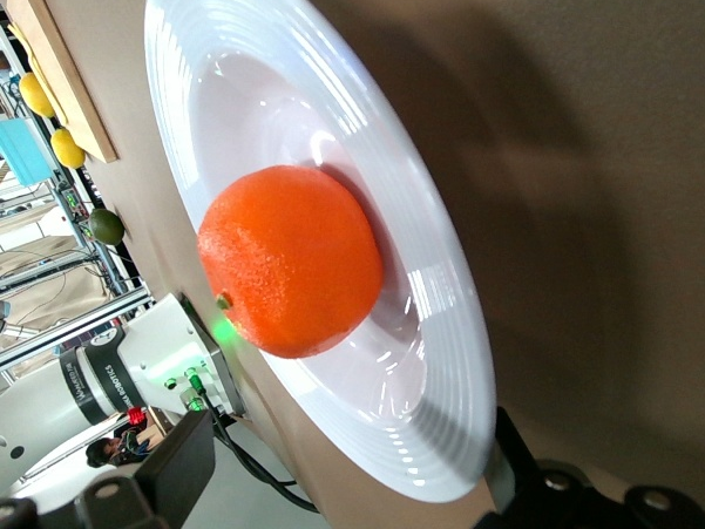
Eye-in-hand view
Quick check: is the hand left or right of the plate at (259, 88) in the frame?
right

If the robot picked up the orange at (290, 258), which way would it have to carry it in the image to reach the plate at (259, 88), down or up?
up

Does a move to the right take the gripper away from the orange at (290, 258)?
yes

